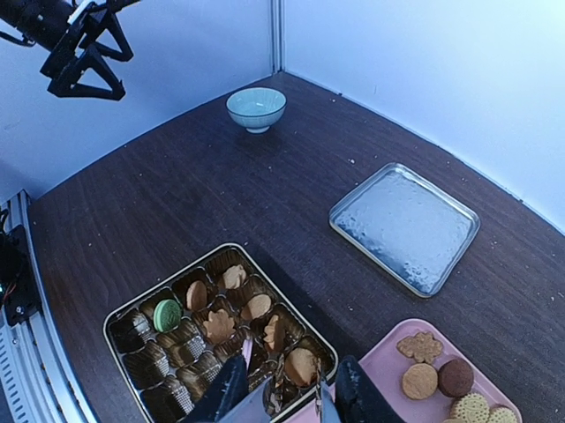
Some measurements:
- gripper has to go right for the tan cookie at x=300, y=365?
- Yep.
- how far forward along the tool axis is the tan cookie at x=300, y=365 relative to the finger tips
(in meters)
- Something like 0.12 meters.
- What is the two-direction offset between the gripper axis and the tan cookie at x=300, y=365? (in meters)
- You'd move 0.01 meters right and 0.15 meters down.
